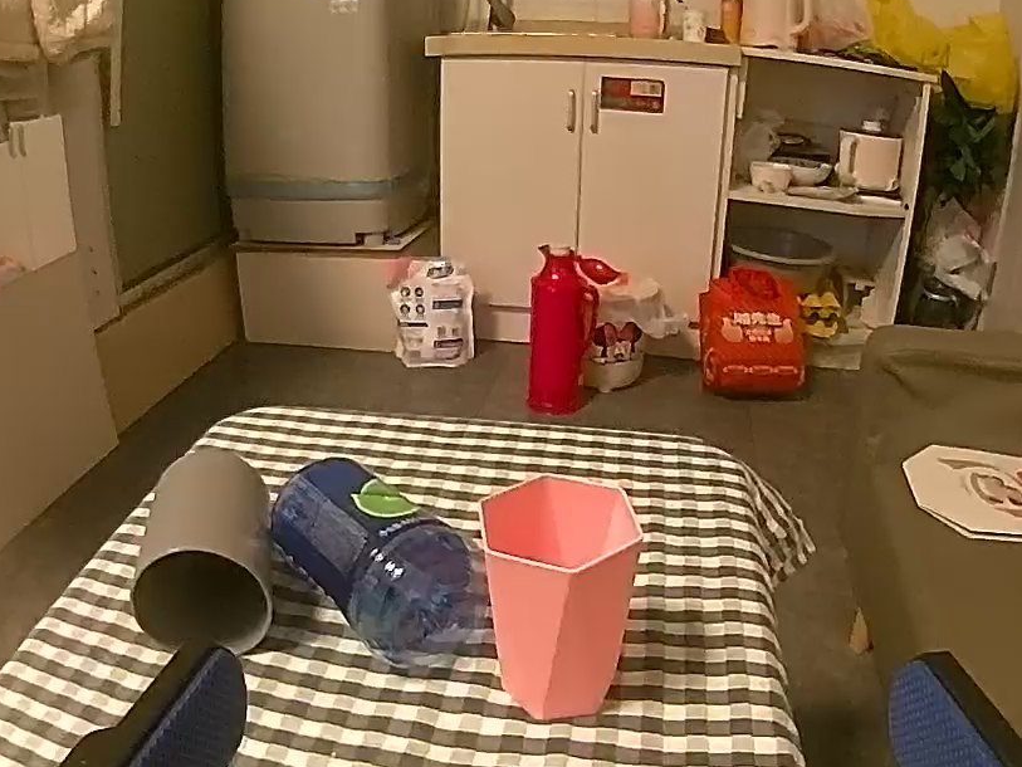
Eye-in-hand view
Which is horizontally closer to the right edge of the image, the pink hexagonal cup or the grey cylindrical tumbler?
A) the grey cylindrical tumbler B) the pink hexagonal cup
B
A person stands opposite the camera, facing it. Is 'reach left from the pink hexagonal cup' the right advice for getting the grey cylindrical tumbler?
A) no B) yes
A
